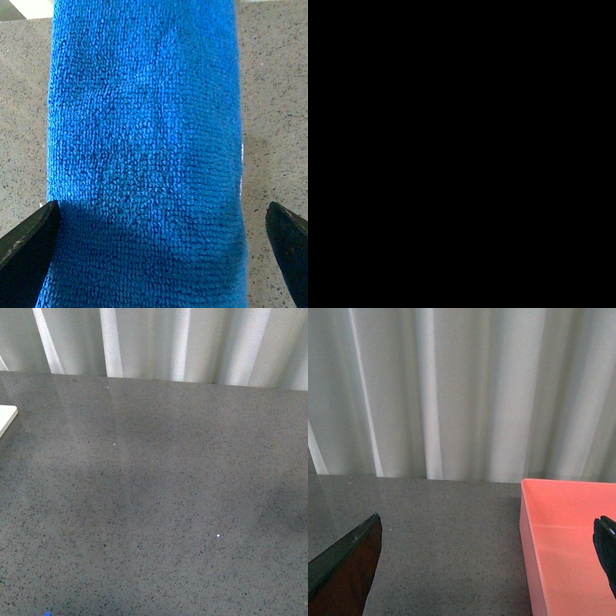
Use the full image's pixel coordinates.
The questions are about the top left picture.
Move the end effector until it points at the blue towel at 143,160 — how far in each direction, sideways and vertical?
Left 0.3 in, then up 0.9 in

